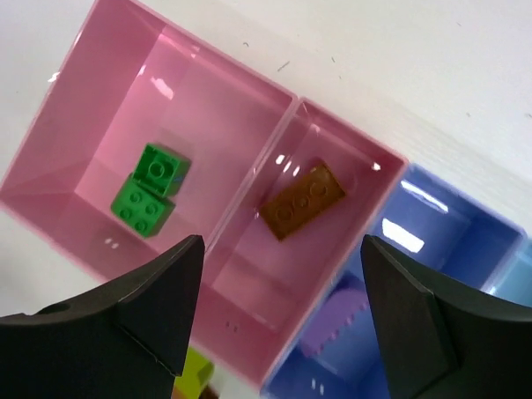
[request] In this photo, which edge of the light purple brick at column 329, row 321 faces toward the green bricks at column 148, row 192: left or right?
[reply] Left.
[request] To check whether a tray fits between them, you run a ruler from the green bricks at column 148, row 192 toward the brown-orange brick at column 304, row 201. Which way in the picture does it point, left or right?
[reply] Right.
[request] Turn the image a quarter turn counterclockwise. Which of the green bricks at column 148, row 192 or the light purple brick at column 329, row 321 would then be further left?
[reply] The green bricks.
